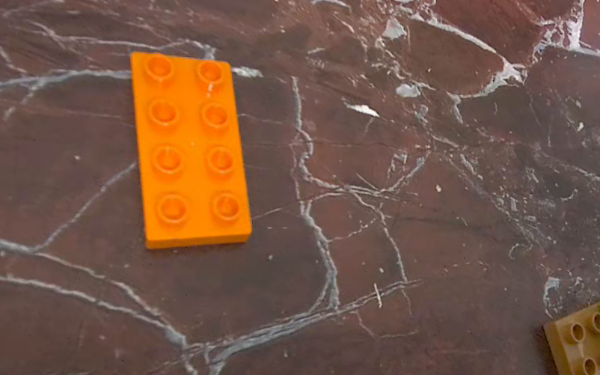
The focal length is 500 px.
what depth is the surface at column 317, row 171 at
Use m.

0.216 metres

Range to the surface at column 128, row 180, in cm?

19.6 centimetres

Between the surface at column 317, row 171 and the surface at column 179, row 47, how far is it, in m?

0.066 metres

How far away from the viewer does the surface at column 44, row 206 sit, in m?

0.187 metres

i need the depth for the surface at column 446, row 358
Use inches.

7.9 inches

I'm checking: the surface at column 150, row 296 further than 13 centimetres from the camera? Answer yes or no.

yes

